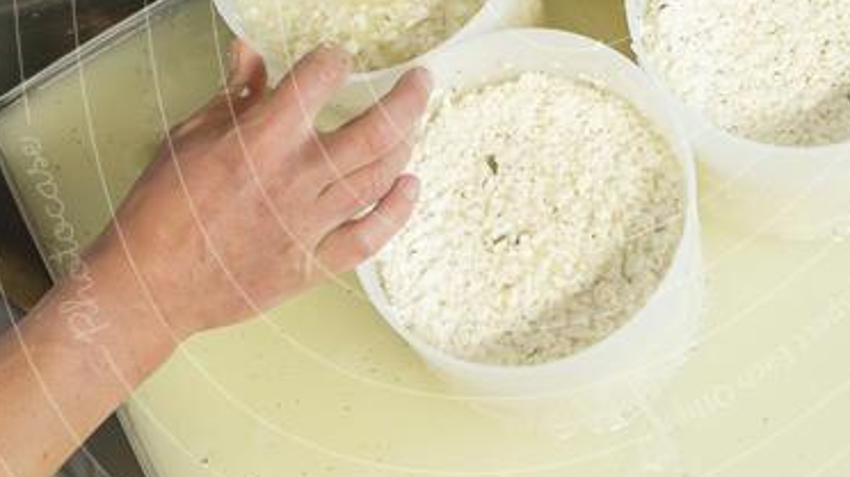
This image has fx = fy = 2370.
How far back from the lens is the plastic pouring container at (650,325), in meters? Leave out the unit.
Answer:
1.050
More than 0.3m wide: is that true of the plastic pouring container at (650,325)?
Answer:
No
